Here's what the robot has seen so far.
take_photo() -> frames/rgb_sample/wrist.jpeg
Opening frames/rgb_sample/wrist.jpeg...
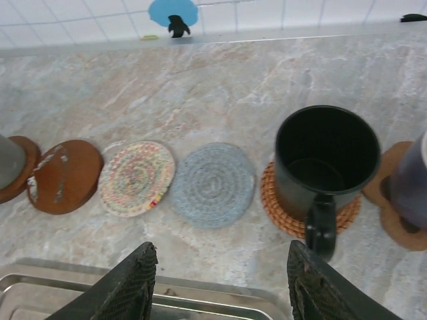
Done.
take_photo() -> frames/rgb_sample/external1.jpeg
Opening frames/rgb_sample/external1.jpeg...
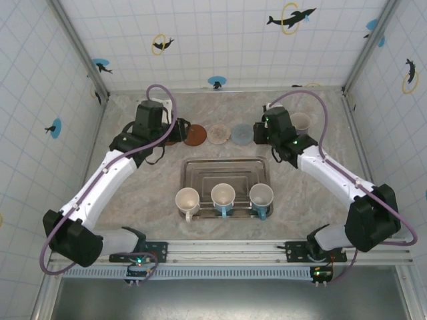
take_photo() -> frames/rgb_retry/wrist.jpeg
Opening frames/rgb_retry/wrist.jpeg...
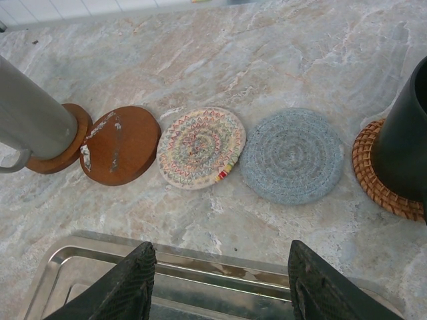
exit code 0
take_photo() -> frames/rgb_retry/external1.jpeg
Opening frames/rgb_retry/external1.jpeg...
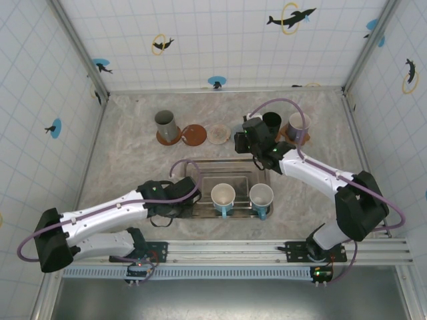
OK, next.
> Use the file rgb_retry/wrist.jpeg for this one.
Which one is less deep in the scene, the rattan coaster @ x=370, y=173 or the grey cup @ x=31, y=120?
the rattan coaster
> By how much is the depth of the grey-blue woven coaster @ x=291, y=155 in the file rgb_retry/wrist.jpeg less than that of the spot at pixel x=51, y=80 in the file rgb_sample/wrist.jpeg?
208 millimetres
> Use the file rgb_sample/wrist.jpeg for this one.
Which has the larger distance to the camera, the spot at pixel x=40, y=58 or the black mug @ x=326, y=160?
the spot at pixel x=40, y=58
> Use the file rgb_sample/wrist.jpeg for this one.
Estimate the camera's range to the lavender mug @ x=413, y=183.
217 millimetres
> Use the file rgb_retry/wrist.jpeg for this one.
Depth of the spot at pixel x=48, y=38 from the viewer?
501 millimetres
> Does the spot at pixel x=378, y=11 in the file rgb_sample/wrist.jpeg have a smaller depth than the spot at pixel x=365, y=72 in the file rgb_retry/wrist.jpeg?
no
